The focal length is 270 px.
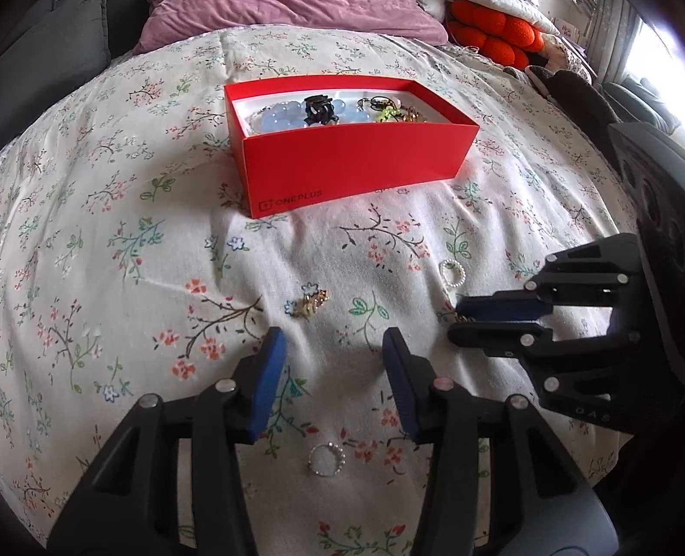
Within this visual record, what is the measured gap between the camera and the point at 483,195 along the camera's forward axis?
0.653 feet

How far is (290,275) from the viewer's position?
0.138 metres

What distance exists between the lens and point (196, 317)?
11.5cm

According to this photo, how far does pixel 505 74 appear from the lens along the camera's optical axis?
39.2 centimetres

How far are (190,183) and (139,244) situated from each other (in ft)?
0.184

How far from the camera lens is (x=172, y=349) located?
0.344ft

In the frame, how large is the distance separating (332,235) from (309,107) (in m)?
0.090

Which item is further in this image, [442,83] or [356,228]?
[442,83]

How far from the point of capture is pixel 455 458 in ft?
0.162

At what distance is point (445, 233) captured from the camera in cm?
17.3

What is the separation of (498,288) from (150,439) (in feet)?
0.649

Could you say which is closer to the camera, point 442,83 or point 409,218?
point 409,218

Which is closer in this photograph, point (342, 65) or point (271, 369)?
point (271, 369)

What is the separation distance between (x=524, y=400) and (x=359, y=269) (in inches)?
4.17

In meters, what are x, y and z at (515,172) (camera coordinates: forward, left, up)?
(0.231, -0.192, 0.114)

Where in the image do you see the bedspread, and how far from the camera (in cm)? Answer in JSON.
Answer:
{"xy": [127, 256], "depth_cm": 12.2}

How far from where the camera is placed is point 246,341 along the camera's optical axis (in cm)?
11.6

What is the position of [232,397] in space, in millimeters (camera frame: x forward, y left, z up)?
(72, 34, -37)
